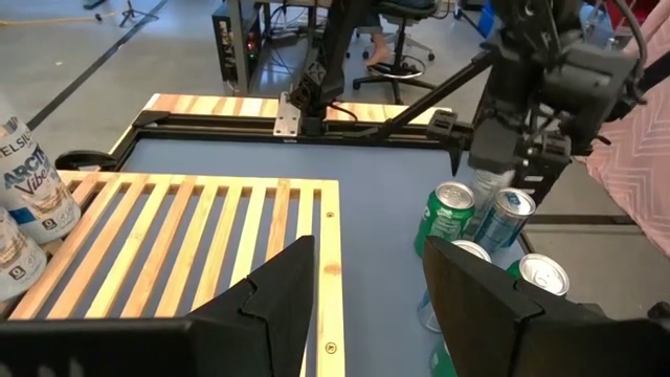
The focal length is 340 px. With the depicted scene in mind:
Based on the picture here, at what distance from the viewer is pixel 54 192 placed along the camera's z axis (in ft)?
0.976

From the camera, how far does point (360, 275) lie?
527mm

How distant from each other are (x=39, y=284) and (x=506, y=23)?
1.686ft

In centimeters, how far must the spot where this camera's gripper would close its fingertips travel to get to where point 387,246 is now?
47.7

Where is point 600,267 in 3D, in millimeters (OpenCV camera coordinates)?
(1275, 368, 1629)

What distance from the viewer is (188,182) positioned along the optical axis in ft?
1.289

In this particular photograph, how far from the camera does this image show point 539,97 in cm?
38.2

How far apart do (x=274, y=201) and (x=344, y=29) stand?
15.73 inches

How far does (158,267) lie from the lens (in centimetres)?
31.2

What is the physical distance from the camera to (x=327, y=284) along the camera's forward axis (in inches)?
12.25

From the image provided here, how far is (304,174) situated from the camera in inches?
27.35

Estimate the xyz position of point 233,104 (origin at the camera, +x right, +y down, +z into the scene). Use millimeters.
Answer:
(-274, -230, 887)

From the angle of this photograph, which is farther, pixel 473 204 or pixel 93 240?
pixel 473 204

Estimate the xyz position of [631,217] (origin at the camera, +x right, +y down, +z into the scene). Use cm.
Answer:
(165.6, 14.3, 188.9)

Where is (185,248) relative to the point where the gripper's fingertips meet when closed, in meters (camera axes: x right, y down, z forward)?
(-0.158, 0.036, 0.217)

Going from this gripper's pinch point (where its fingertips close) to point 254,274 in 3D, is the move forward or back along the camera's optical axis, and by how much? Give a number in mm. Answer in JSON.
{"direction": "back", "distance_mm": 33}

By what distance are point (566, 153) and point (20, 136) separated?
1.806 ft

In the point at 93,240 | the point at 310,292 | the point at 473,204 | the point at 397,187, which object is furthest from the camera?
the point at 397,187

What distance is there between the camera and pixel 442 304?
0.091 meters

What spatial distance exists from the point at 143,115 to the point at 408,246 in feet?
2.185

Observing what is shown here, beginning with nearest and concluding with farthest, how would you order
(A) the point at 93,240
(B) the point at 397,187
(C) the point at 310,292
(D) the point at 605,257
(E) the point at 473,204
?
(C) the point at 310,292, (A) the point at 93,240, (E) the point at 473,204, (B) the point at 397,187, (D) the point at 605,257

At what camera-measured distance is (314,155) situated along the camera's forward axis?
744 mm

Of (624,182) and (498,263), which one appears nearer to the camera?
(498,263)

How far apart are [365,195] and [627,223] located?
1982 millimetres

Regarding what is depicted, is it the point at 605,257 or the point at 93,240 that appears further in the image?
the point at 605,257

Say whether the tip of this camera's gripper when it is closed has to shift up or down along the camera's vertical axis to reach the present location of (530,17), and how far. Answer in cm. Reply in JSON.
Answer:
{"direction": "up", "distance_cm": 19.8}

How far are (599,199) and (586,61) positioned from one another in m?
2.133
